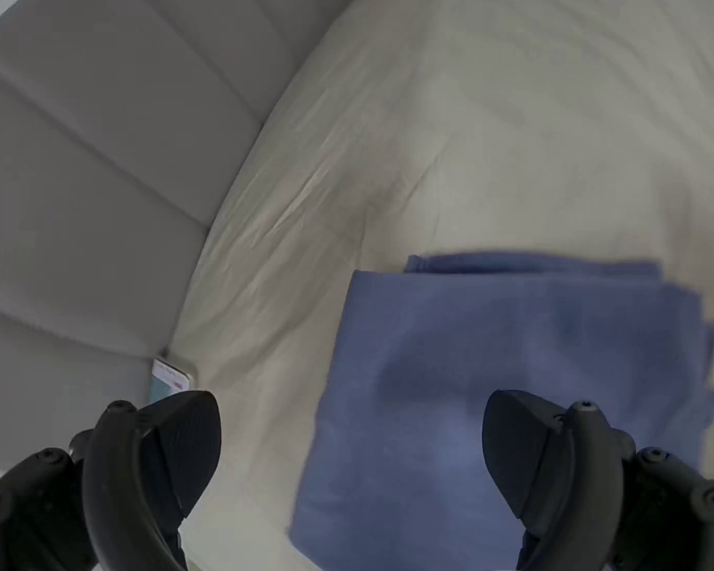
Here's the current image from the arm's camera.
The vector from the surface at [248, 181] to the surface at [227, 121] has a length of 8.4 cm.
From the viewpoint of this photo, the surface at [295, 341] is 21.3 cm away.
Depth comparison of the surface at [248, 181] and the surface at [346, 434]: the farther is the surface at [248, 181].
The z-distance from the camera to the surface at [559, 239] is 16.1 cm.
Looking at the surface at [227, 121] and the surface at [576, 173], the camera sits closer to the surface at [576, 173].
